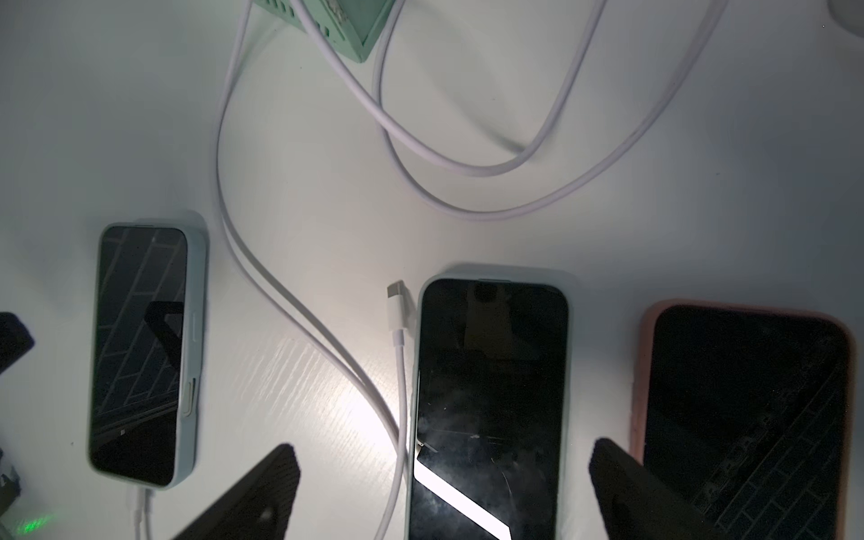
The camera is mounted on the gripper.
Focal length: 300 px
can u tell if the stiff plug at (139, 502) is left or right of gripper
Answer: left
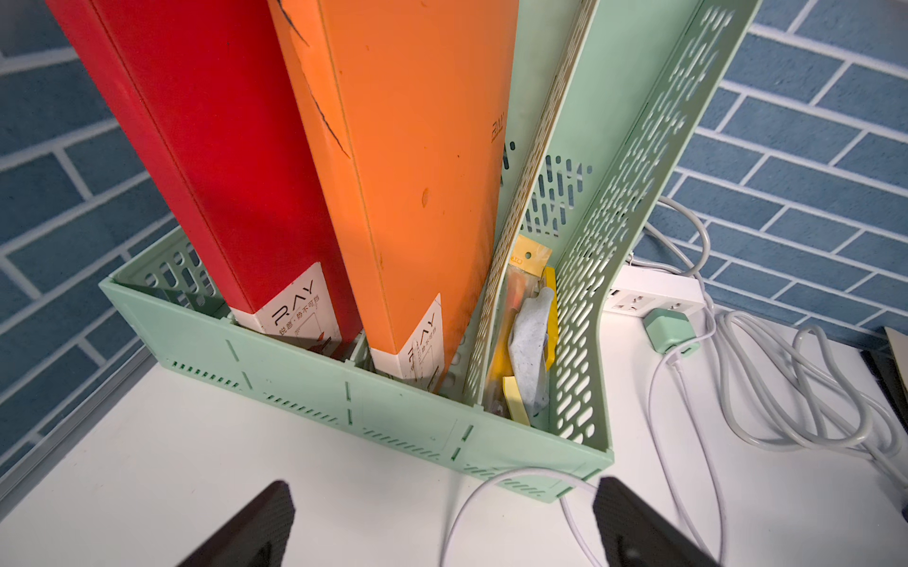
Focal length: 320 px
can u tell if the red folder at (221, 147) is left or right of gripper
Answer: left
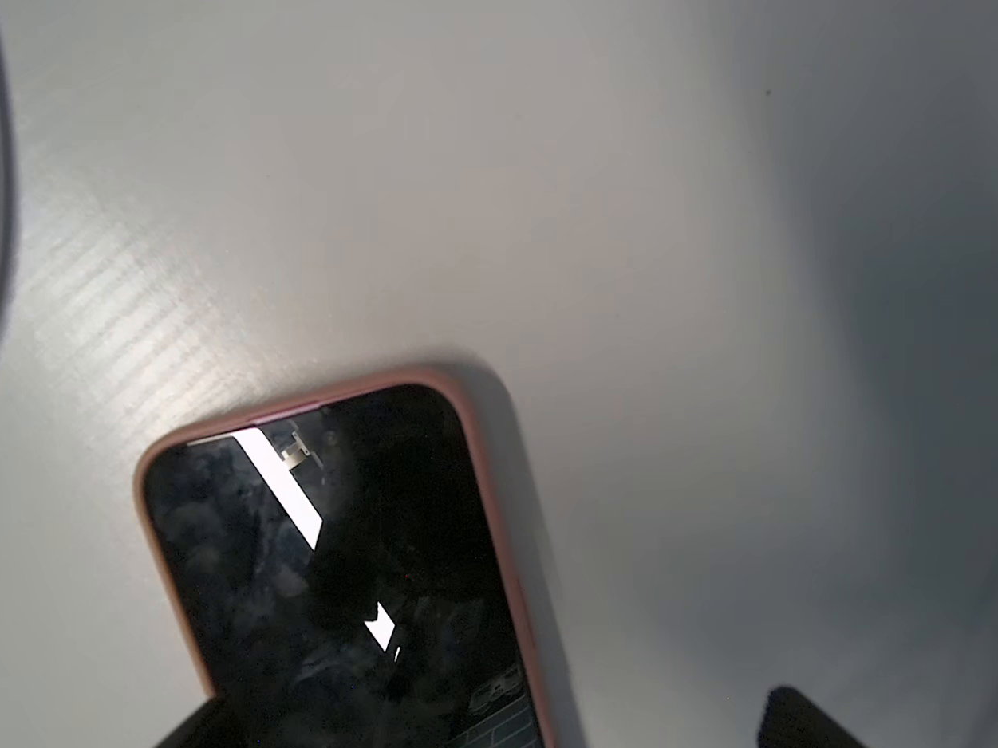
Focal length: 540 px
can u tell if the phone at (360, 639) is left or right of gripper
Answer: left
